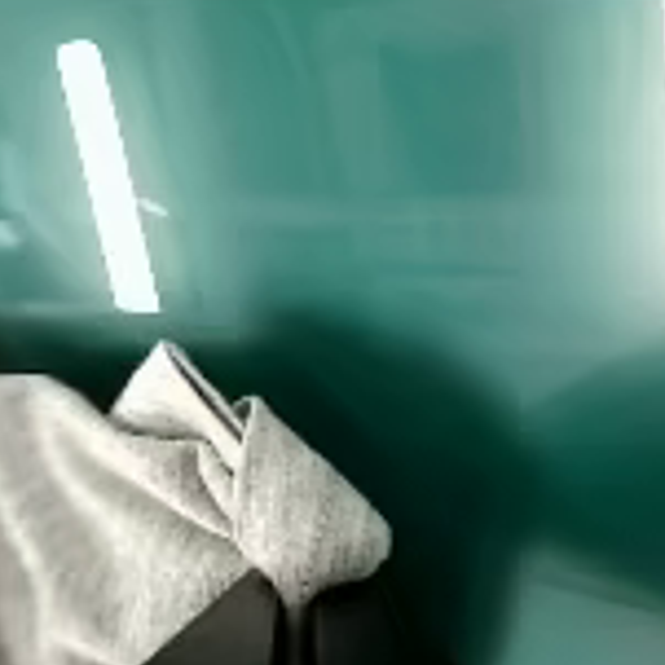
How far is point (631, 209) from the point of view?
0.13 m

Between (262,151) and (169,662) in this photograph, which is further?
(262,151)

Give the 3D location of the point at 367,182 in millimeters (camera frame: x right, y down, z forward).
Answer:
(5, -23, 156)

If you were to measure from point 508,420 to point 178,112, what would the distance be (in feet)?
0.25

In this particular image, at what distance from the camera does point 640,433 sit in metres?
0.14

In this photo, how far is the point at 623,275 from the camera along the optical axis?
0.446ft

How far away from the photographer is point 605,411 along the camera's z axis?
0.14 meters

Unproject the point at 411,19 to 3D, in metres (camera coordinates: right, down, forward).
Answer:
(0.011, -0.043, 0.144)

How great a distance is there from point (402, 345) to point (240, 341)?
3.6 centimetres

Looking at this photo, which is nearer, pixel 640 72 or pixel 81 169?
pixel 640 72

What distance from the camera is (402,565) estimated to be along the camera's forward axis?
0.576 feet

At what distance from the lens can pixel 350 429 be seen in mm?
174

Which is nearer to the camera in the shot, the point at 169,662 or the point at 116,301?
the point at 169,662

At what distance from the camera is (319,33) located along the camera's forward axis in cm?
15.4

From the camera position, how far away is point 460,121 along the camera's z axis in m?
0.14

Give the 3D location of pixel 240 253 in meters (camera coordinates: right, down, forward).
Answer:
(-0.016, -0.014, 0.177)

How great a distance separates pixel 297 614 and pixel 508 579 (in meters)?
0.04

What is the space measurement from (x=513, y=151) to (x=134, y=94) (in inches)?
2.93

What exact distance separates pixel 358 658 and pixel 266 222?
78 mm

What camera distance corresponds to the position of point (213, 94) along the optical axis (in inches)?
6.70

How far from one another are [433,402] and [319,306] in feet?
0.08
